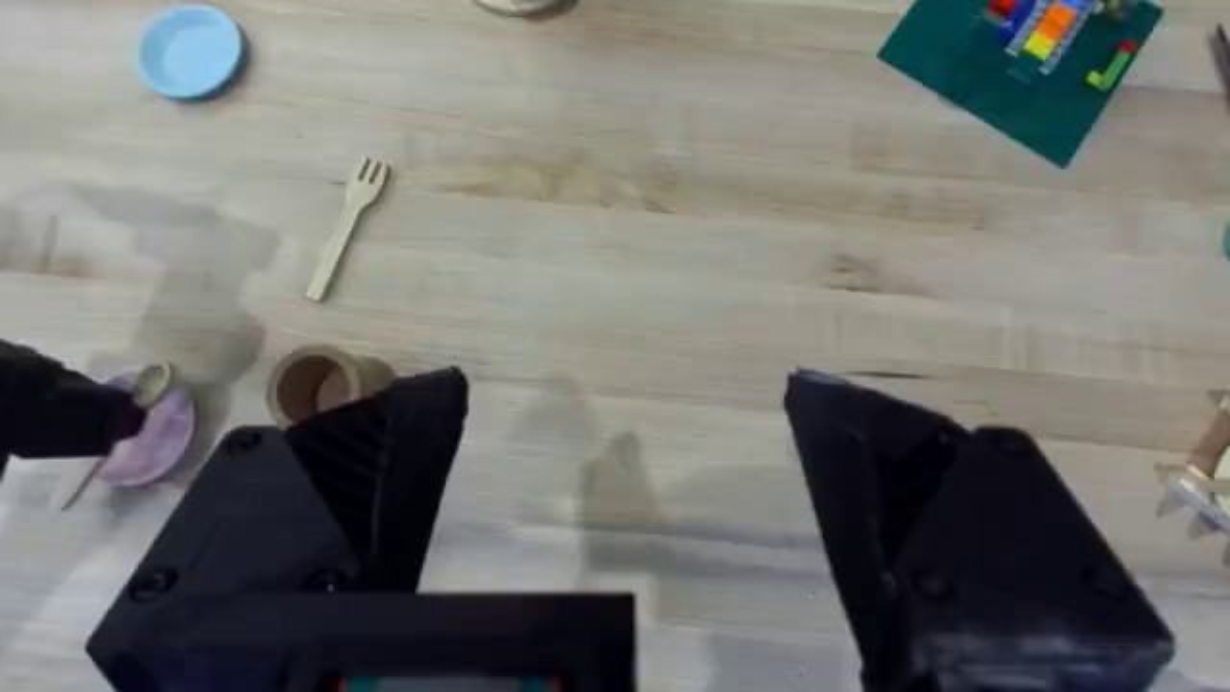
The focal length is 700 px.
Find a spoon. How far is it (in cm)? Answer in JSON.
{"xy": [152, 387], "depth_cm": 46.8}
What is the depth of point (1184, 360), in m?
0.481
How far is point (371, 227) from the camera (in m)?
0.508
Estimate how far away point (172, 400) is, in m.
0.471
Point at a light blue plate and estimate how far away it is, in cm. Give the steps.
Pixel: (189, 50)
Opposite edges: (139, 54), (246, 54)
Apparent span = 246 - 139 = 107 px
Physical span: about 8.3 cm
Distance = focal length * physical span / apparent span = 700 * 8.3 / 107 = 54.3 cm
